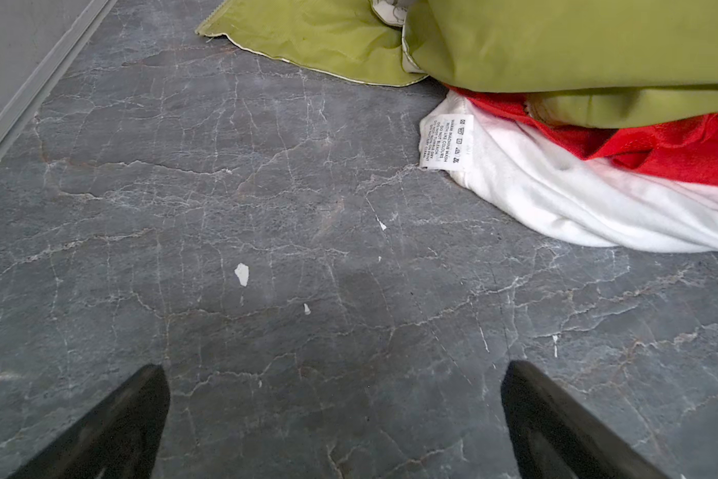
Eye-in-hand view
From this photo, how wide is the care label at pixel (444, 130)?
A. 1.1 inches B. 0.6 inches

A

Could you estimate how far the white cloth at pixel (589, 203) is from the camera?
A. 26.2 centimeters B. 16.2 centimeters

B

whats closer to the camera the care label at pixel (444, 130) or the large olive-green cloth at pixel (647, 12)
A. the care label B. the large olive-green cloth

B

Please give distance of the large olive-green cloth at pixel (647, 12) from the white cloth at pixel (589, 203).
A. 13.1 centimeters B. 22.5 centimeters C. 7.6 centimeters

C

